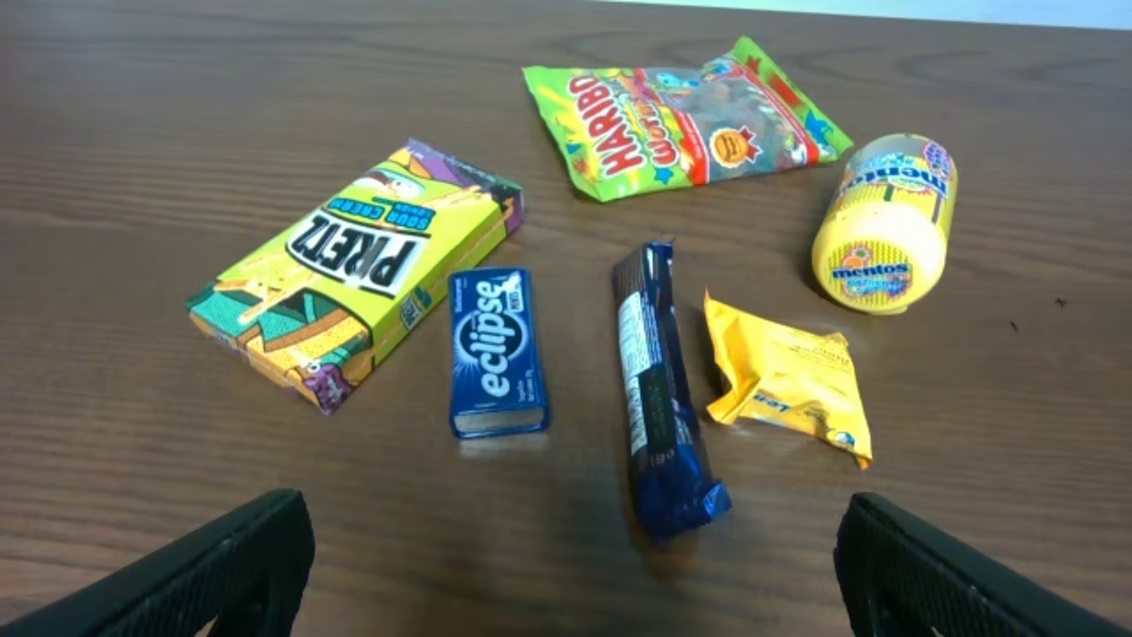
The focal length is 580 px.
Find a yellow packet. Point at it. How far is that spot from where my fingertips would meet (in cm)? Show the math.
Where the fingertips would meet: at (563, 522), depth ≈ 9.5 cm
Yellow packet: at (784, 365), depth ≈ 22.4 cm
Forward = object depth - fingertip depth = 22.4 - 9.5 = 12.9 cm
Right of the fingertips ≈ 8.5 cm
Down from the fingertips ≈ -1.6 cm
Straight-line distance = √(forward² + right² + down²) = √(12.9² + 8.5² + (-1.6)²) = 15.5 cm
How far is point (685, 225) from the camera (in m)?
0.33
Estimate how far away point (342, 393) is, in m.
0.24
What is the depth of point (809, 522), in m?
0.22
